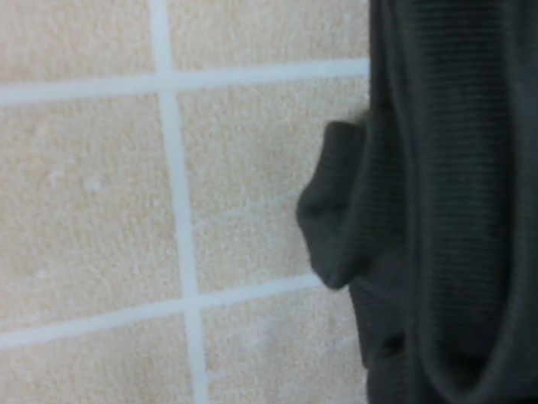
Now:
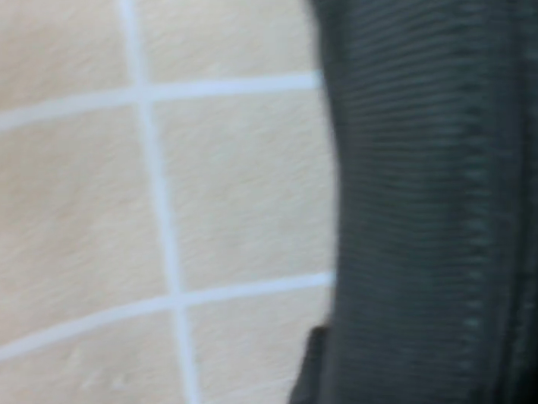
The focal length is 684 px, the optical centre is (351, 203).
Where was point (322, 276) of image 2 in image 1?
[288, 71]
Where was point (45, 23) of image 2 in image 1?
out of view
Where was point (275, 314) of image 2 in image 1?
[233, 115]
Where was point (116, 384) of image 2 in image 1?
[41, 197]
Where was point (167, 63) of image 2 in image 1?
out of view
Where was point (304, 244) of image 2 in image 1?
[267, 25]
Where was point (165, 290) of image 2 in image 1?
[99, 74]
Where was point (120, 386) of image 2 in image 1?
[46, 199]
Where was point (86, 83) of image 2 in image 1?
out of view
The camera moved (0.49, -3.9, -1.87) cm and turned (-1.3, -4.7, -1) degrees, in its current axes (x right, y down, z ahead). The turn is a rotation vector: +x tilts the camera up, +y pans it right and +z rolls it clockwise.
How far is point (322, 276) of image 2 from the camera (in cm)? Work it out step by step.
In image 1: (288, 71)
Lens distortion: small
With the camera's turn undone = (288, 71) rotated by (1.3, 4.7, 1) degrees = (347, 55)
Disparity in y = 55 - 276 = -221 px
Pixels from centre = 55 - 203 = -148 px
Depth = (focal length × move down - pixels from centre × move ahead) / disparity = (684 × (-3.9) - (-148) × (-1.87)) / (-221) = (-2667.6 - 276.76) / (-221) = -2944.36 / (-221) = 13.3 cm
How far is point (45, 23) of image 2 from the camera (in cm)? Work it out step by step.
In image 1: out of view, so can't triangulate
Depth by eye ≈ 10.6 cm
